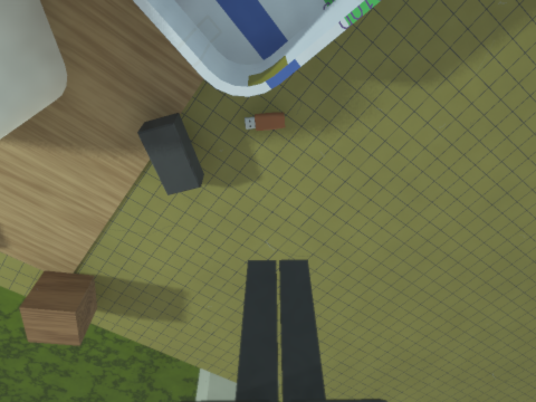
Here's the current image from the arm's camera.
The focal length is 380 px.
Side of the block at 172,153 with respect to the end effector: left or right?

left

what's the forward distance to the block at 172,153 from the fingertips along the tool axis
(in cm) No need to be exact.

14 centimeters

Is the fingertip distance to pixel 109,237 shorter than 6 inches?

no

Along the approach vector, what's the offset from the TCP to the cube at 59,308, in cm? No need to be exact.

12 centimeters

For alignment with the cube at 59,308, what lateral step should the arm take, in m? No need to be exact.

left by 0.17 meters

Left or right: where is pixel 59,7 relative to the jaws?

left

